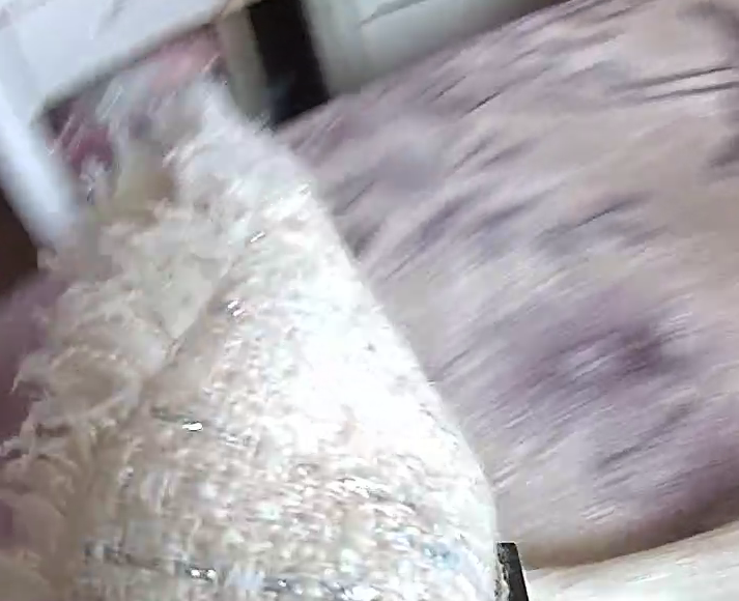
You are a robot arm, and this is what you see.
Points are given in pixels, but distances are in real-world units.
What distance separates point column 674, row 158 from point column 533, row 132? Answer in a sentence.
A straight line from point column 674, row 158 to point column 533, row 132 would be 14.0 cm long.

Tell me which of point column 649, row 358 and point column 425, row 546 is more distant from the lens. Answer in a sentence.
Given point column 649, row 358 and point column 425, row 546, the farther one from the lens is point column 649, row 358.

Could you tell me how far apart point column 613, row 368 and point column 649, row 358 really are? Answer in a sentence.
The estimated distance from point column 649, row 358 to point column 613, row 368 is 2.7 cm.

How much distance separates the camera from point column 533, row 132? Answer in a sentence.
Point column 533, row 132 is at a depth of 60.4 cm.

